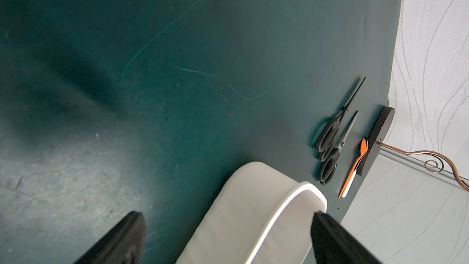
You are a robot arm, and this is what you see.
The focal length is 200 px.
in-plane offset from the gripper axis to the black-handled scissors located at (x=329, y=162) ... 20.4 cm right / 17.9 cm down
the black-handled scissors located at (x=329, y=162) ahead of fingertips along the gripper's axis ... 25.4 cm
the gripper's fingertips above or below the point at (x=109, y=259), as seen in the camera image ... above
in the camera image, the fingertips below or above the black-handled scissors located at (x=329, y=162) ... below
